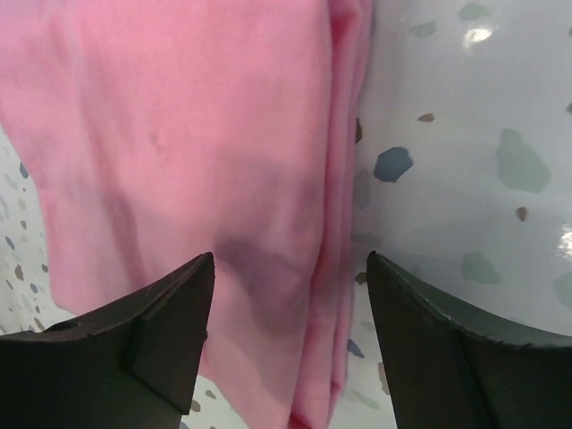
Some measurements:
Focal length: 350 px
Is the gripper lined up with the pink cloth located at (177,129) to within 5 centimeters? Return a boolean.

false

how much further does the gripper need to advance to be level with the pink cloth located at (177,129)
Use cm.

4.0 centimeters

